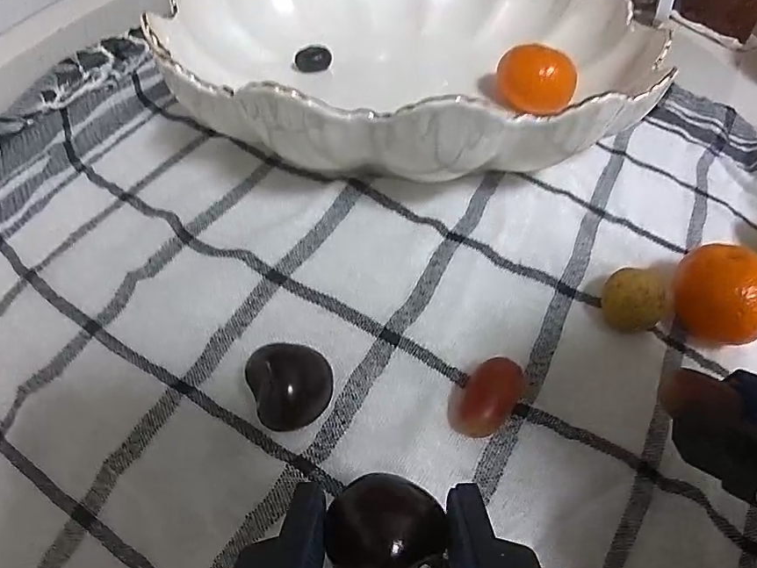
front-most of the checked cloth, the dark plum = dark plum
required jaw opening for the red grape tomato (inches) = 0.8
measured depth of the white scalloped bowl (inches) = 7.3
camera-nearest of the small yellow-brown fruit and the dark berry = small yellow-brown fruit
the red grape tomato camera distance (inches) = 6.7
